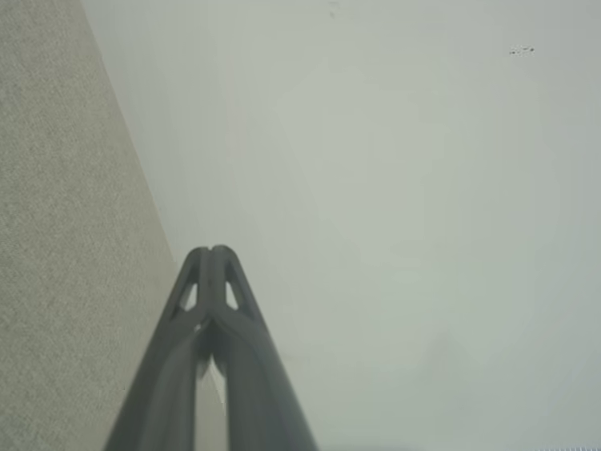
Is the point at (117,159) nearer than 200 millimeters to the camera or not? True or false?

false

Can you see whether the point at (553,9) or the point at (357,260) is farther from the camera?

point at (357,260)

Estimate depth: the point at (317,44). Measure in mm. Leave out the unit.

555

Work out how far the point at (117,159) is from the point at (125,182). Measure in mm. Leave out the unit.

21

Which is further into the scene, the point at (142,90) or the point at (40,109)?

point at (142,90)

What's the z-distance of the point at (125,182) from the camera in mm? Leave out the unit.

322

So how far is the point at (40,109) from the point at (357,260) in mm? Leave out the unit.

640

